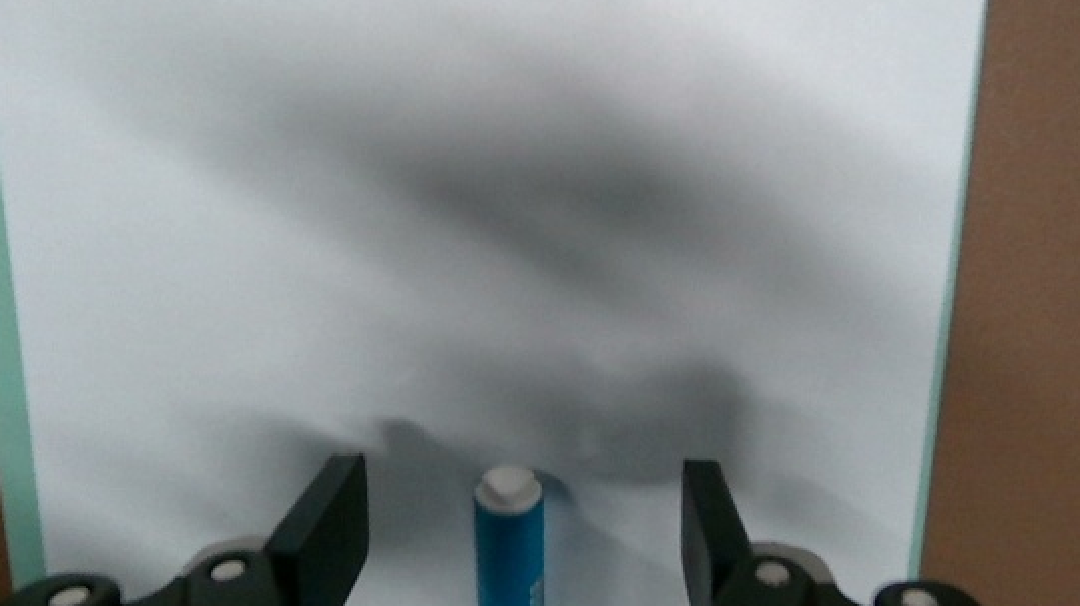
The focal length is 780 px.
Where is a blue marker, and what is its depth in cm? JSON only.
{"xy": [506, 496], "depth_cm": 17.3}
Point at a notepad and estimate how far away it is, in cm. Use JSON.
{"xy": [444, 119], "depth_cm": 16.7}
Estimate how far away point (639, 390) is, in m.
0.18
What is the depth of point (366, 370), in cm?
17.8
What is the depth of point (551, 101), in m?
0.17
